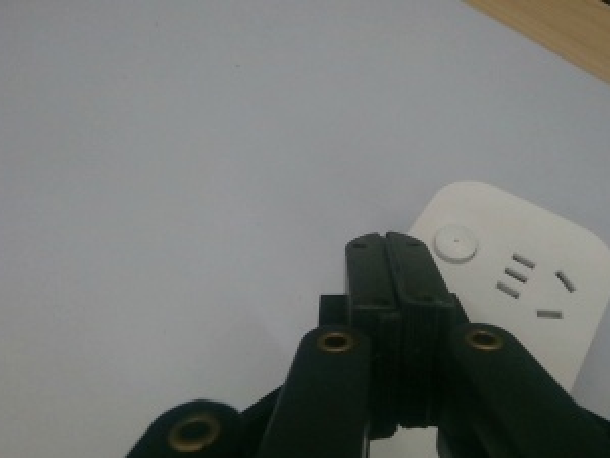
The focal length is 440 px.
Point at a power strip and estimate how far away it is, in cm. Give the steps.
Pixel: (526, 265)
Opposite edges: (430, 202), (596, 323)
Size in pixels = sqrt((596 - 430)^2 + (323 - 202)^2) = 205 px
True size ≈ 6.7 cm
Depth = focal length * true size / size in pixels = 440 * 6.7 / 205 = 14.4 cm
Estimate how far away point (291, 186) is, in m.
0.21
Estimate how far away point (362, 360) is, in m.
0.07
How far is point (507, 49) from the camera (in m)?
0.26
